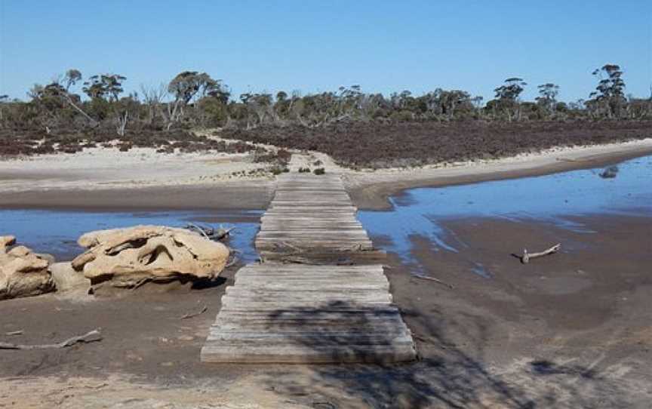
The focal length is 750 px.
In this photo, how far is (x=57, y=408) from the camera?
16.6 ft

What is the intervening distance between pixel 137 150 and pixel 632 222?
821 inches

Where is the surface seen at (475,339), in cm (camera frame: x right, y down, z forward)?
(147, 133, 745)

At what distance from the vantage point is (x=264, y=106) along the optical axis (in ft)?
222

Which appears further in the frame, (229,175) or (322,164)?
(322,164)

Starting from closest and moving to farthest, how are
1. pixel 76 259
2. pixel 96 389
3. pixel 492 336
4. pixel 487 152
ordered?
1. pixel 96 389
2. pixel 492 336
3. pixel 76 259
4. pixel 487 152

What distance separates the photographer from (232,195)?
19078mm

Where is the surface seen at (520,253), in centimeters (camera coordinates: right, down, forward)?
(310, 79, 1202)

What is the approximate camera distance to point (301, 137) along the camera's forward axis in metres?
42.9

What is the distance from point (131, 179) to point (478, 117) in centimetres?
6183

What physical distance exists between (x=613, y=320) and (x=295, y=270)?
3859mm

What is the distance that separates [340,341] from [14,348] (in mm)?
2965

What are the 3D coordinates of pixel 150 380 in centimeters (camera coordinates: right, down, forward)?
(-138, 138, 591)

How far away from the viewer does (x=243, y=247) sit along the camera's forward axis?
40.9ft

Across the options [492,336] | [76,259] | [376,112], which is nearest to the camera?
[492,336]

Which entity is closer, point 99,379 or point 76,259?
point 99,379

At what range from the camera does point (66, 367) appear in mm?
6340

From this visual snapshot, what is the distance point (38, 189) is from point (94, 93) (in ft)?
160

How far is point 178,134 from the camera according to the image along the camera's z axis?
4131cm

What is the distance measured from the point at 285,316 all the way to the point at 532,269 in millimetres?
4861

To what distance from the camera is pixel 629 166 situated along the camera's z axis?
1294 inches

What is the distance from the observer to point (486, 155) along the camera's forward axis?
108 feet
